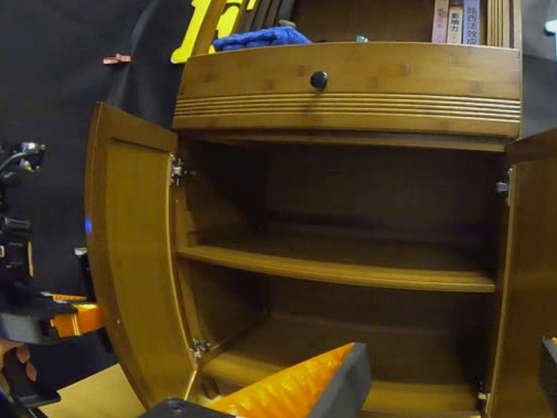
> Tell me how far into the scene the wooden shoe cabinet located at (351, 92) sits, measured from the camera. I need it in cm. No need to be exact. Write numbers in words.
forty-six centimetres
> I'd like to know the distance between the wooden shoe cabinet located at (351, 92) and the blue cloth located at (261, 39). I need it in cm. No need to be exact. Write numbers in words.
twenty-three centimetres
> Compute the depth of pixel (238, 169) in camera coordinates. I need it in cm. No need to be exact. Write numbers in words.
eighty-three centimetres
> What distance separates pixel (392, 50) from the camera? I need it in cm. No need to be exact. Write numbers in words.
forty-four centimetres
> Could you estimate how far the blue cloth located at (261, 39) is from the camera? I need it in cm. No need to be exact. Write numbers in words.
fifty-six centimetres
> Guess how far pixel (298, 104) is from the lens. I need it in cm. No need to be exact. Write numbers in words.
forty-nine centimetres
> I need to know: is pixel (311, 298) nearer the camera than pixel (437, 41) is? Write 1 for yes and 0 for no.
0
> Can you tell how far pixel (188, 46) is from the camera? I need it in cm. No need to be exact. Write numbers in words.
one hundred seven centimetres
